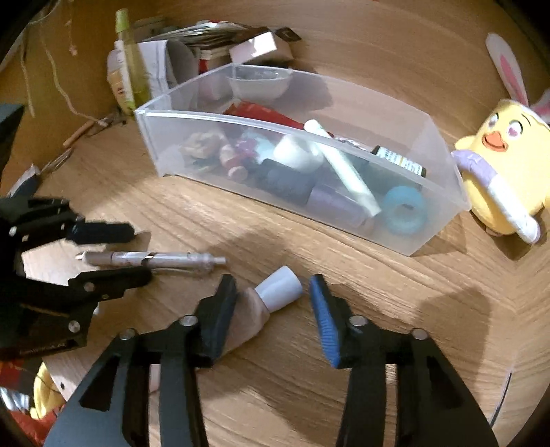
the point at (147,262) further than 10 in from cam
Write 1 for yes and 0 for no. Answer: 0
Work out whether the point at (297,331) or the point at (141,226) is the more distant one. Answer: The point at (141,226).
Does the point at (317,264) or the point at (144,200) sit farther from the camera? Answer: The point at (144,200).
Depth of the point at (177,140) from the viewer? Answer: 5.9 in.
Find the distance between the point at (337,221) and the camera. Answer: 6.2 in.
